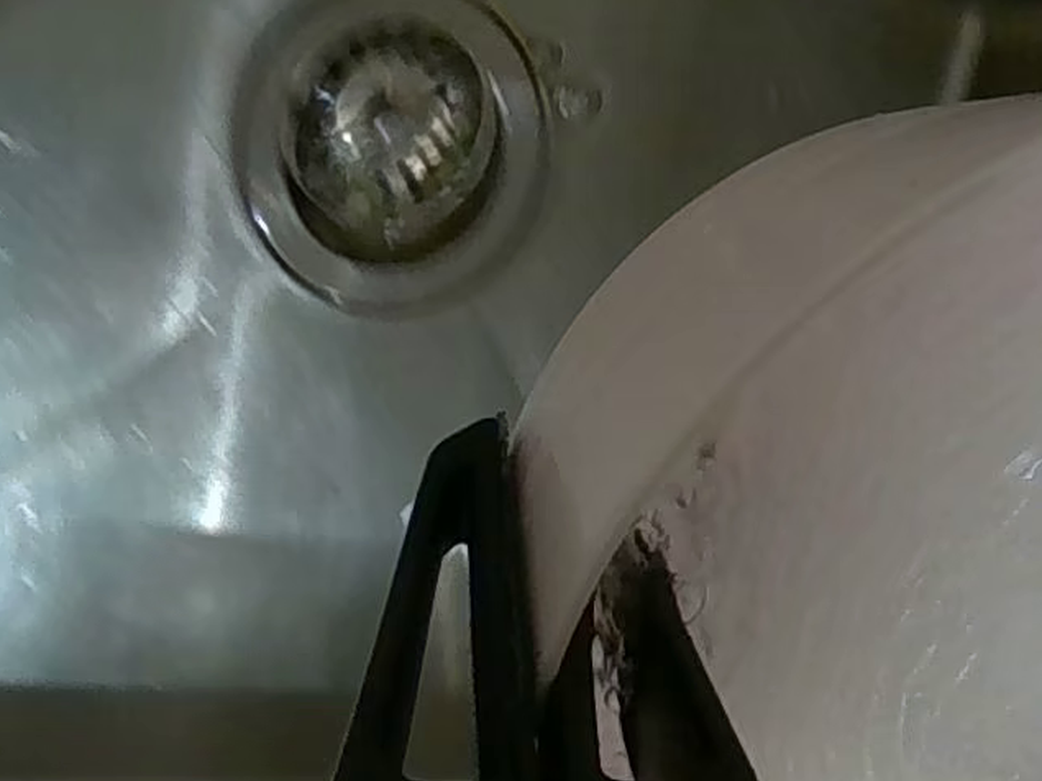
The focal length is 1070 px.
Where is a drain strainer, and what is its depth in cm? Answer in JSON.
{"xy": [391, 99], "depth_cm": 36.6}
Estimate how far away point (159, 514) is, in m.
0.383
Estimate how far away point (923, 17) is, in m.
0.411
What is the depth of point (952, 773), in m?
0.162
